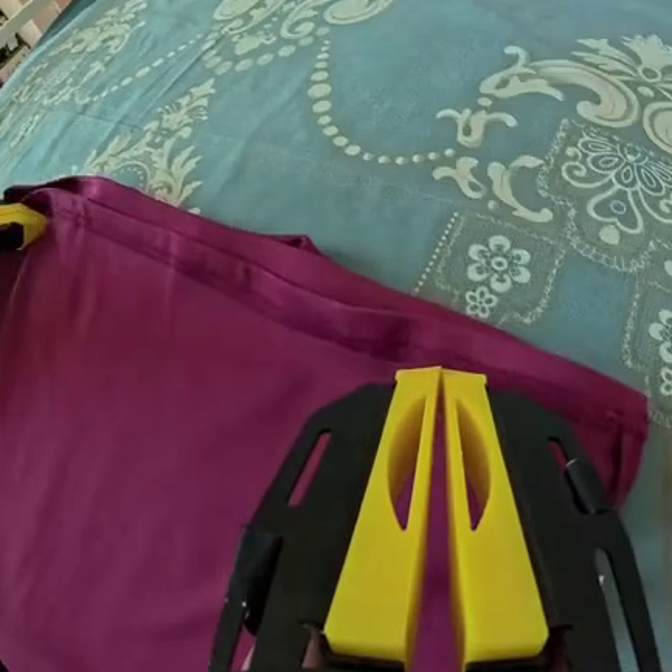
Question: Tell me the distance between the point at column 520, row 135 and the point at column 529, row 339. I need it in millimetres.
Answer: 165 mm

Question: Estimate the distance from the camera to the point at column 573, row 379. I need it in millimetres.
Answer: 190 mm

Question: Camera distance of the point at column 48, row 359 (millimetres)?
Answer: 314 mm

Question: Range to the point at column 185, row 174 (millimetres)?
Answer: 363 mm

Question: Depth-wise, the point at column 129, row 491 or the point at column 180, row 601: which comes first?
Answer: the point at column 180, row 601

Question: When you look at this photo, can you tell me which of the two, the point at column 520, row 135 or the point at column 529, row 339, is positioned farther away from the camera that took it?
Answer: the point at column 520, row 135

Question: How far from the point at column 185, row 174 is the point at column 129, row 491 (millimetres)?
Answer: 256 mm

